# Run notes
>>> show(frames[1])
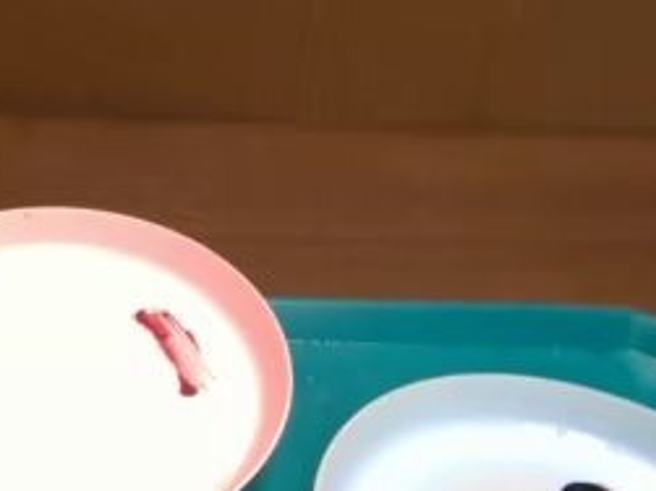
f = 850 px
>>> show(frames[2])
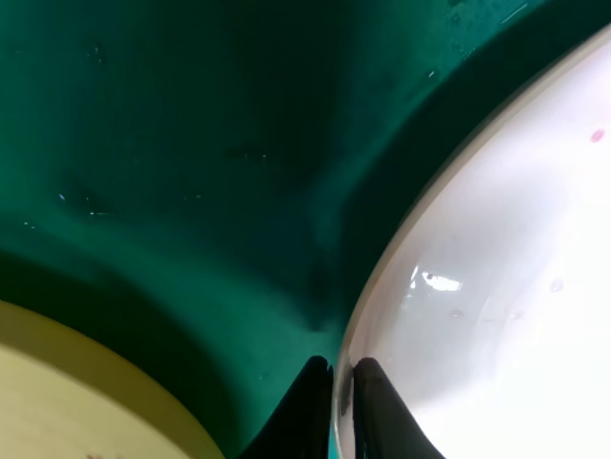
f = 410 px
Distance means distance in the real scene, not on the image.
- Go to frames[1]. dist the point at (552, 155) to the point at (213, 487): 40.5 cm
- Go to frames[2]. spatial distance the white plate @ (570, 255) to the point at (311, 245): 5.9 cm
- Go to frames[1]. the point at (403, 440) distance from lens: 34.1 cm
